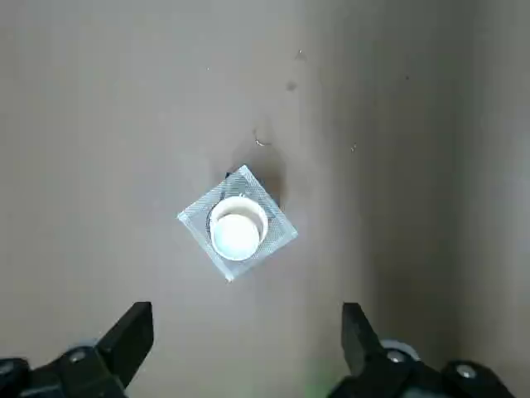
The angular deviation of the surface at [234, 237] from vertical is 88 degrees.
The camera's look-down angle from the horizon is 78 degrees.
